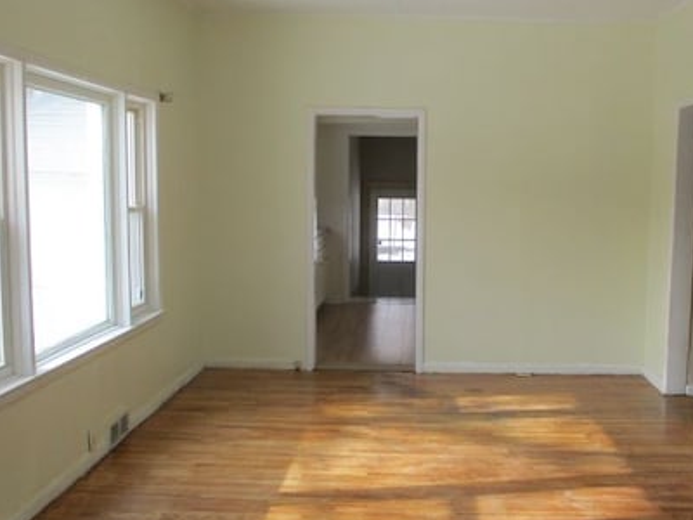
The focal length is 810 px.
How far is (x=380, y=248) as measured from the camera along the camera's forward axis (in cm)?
1370

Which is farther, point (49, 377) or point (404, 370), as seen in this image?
point (404, 370)

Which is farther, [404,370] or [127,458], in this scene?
[404,370]

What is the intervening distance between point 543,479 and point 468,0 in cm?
327

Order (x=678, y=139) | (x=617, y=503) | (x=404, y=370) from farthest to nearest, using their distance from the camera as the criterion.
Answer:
(x=404, y=370) → (x=678, y=139) → (x=617, y=503)

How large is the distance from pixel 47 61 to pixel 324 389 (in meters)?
3.03

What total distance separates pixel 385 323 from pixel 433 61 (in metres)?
3.40

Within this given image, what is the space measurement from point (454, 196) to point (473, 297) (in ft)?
2.61

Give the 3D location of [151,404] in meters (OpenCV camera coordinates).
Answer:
(-1.23, 0.92, 5.24)

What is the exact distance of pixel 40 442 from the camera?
145 inches

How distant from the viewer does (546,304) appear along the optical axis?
6241mm

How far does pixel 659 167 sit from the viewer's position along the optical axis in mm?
5923

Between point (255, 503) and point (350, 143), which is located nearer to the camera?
point (255, 503)

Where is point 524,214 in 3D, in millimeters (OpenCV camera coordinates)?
(1371, -354, 6193)

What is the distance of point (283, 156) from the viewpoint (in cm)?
633

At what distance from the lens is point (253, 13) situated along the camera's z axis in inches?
244

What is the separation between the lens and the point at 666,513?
11.7 feet

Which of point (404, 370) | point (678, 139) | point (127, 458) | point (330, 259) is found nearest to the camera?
point (127, 458)

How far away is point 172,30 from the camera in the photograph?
5.66 meters

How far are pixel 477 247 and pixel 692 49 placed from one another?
2063 mm

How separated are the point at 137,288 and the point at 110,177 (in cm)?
84

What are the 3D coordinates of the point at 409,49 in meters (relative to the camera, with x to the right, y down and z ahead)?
(0.48, -1.59, 6.17)

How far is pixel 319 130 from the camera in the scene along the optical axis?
9.82 meters
